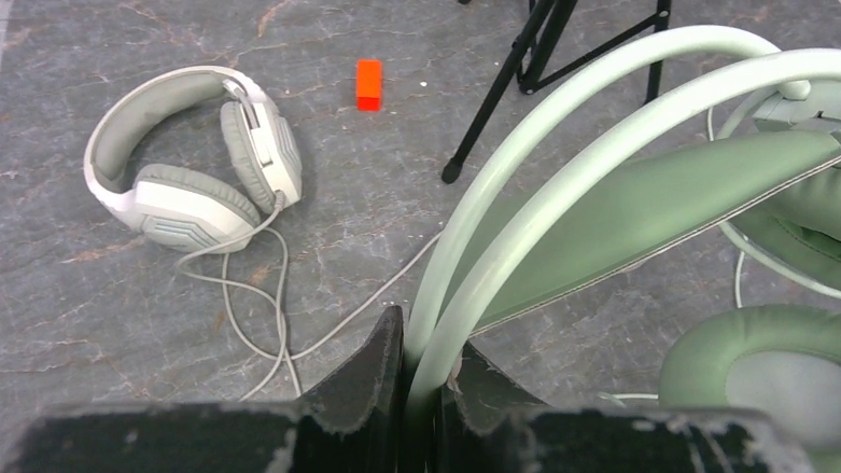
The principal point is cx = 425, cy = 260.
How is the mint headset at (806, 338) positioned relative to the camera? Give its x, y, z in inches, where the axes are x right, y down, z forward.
(6.2, 1.3, 7.4)
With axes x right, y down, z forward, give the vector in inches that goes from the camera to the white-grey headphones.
(-7.9, -1.7, 14.8)
